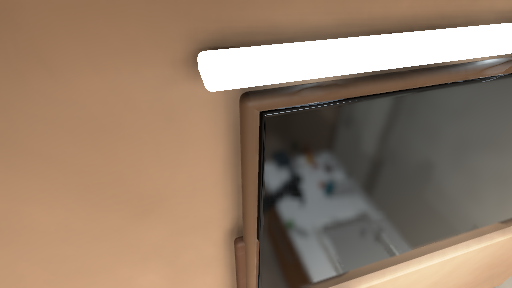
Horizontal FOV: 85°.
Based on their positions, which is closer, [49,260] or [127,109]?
[127,109]

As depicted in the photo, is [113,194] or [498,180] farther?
[498,180]

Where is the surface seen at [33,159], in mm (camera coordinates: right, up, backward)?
(-338, -24, -424)

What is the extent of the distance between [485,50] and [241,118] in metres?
0.417

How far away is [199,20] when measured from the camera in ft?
1.245

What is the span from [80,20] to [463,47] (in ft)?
1.805

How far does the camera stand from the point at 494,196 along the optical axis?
875mm

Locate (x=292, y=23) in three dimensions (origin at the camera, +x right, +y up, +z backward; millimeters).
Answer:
(55, 182, -421)

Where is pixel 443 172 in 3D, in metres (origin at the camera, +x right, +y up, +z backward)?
(0.464, -0.070, -0.689)

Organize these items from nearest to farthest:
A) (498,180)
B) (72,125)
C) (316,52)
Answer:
(316,52), (72,125), (498,180)

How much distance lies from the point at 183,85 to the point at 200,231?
36.5cm

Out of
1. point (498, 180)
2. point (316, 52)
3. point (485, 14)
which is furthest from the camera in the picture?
point (498, 180)

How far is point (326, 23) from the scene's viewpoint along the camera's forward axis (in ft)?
1.436

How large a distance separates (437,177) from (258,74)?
587mm

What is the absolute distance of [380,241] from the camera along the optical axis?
0.815 metres

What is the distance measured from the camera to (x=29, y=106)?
0.379 meters

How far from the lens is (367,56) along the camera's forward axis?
395mm

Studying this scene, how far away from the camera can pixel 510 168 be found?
79.1 centimetres

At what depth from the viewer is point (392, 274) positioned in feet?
3.090

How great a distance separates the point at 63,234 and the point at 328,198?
53.0 cm

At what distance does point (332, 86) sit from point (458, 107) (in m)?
0.312

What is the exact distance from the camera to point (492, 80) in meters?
0.538

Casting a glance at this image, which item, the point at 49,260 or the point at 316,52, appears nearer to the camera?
the point at 316,52
